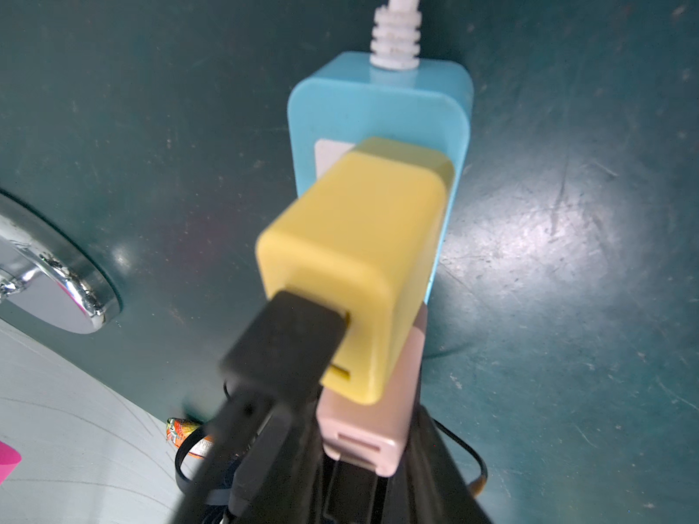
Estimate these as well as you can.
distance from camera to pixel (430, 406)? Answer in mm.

215

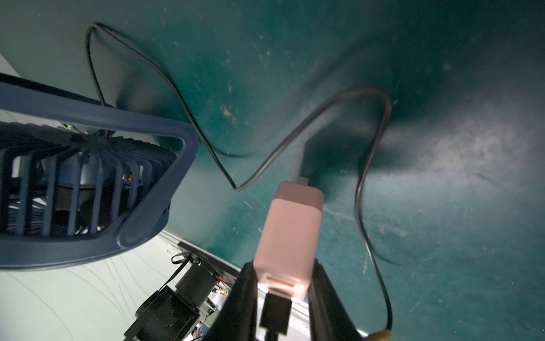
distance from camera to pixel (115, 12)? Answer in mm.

138

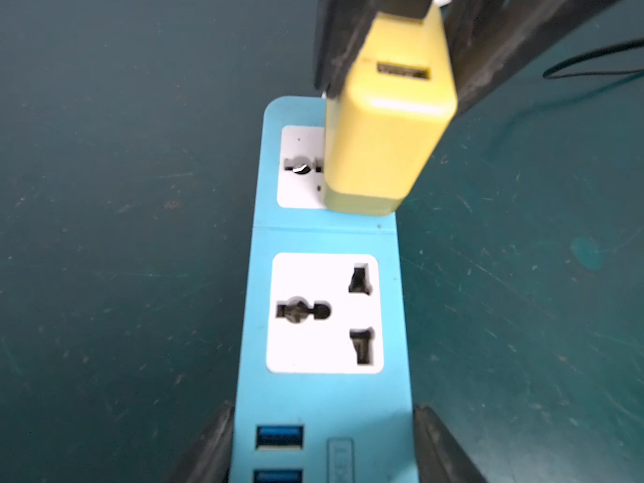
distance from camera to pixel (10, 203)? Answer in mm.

142

